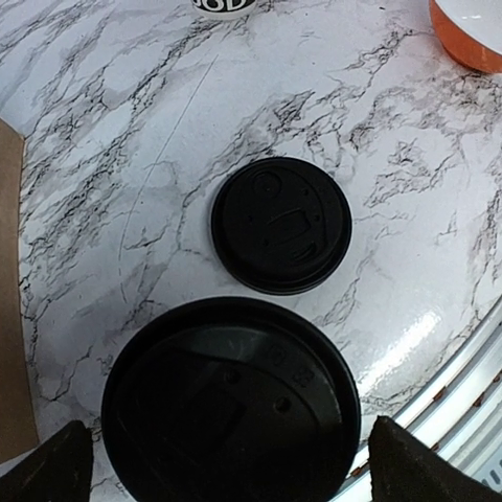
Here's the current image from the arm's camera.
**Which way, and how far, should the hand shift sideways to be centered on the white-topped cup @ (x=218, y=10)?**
0.3 inches to the left

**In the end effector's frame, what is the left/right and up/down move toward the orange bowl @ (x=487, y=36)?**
9.8 inches to the right, then 7.3 inches up

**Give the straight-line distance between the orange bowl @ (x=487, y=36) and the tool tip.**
15.2 inches

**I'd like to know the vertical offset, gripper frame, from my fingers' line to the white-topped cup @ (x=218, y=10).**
7.0 inches up

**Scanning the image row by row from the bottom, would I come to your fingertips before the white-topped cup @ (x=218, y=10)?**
yes

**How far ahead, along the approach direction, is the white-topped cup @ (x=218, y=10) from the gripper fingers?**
10.4 inches

